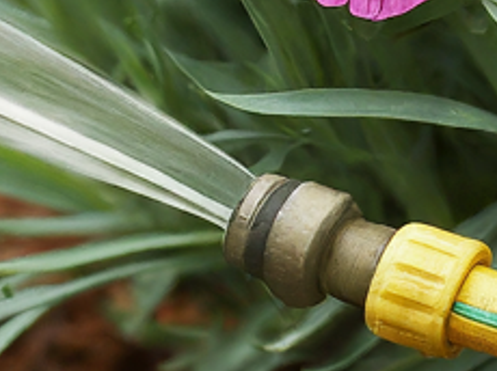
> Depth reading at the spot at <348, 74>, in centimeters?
57.3 centimetres
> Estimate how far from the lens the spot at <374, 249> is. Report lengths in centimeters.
48.1 centimetres
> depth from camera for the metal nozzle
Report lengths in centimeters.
48.1 centimetres
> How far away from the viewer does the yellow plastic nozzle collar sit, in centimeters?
46.8 centimetres
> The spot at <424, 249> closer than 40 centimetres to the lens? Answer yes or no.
no
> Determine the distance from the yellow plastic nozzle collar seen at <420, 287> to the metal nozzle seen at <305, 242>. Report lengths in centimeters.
3.6 centimetres
